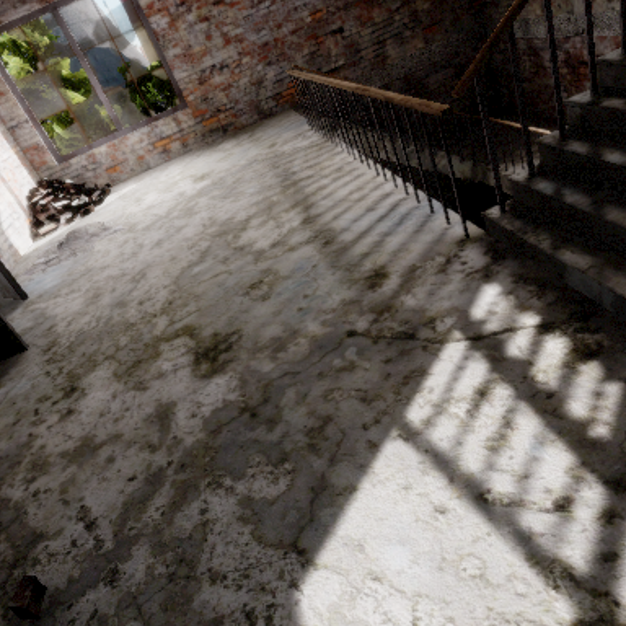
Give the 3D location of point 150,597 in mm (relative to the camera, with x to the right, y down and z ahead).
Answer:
(-597, 1046, 1903)

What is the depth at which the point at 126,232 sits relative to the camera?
6.57 meters

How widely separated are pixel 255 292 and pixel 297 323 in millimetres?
696

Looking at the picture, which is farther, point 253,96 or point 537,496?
point 253,96

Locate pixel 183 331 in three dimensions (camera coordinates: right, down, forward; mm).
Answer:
(-904, 133, 3639)

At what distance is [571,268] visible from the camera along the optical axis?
2.39 meters

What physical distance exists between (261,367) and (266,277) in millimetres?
1127

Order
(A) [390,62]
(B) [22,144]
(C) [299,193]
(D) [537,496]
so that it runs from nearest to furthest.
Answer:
(D) [537,496] < (C) [299,193] < (B) [22,144] < (A) [390,62]

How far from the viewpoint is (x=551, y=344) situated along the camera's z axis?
222cm

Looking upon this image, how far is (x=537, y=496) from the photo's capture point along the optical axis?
1.68 meters

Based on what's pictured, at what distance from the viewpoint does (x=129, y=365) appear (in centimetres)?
351

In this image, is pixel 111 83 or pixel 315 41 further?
pixel 111 83

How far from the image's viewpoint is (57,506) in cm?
255

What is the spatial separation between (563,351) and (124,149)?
9254 mm

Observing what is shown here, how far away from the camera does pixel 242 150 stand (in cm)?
816

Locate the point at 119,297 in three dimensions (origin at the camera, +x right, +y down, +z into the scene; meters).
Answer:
(-1.73, -0.14, 4.69)

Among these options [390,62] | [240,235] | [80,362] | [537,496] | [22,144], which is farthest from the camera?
[390,62]

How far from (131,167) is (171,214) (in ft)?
13.0

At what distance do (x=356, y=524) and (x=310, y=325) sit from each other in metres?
1.43

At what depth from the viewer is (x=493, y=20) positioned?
959cm

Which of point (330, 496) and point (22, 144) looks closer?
point (330, 496)

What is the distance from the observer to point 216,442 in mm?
2504

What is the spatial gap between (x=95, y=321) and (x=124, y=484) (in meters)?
2.26
